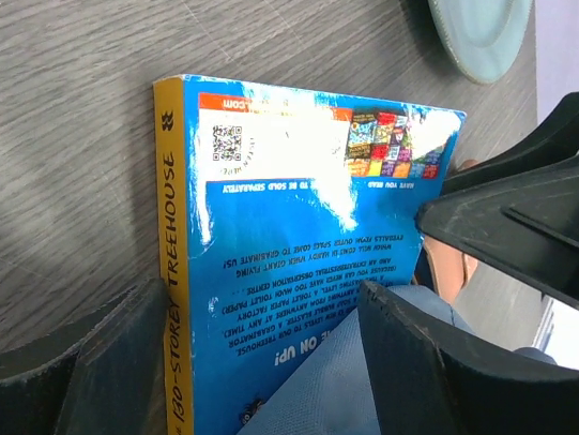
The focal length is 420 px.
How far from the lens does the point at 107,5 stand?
0.413ft

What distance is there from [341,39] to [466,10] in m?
0.135

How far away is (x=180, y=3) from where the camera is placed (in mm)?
144

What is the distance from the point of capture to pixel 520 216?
7.05 inches

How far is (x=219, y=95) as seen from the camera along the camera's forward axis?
126 mm

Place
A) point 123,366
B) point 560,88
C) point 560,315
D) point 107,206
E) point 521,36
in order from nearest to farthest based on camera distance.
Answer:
point 123,366
point 107,206
point 521,36
point 560,88
point 560,315

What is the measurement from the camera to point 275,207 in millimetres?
152

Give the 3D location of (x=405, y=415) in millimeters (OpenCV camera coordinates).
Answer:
(27, 46, 98)

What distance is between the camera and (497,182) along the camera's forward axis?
0.593ft

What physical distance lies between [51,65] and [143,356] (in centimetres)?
8.6

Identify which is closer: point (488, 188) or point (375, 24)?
point (488, 188)

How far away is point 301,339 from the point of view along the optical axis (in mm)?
180

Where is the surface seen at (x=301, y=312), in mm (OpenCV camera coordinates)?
(5, 40, 176)

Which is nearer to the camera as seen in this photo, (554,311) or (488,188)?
(488,188)

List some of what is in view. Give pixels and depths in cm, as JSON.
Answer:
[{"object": "pale teal round plate", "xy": [480, 15], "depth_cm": 31.3}]

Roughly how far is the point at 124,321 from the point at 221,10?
0.118 meters

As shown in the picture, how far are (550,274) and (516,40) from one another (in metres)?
0.247

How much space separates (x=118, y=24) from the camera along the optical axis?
5.06 inches
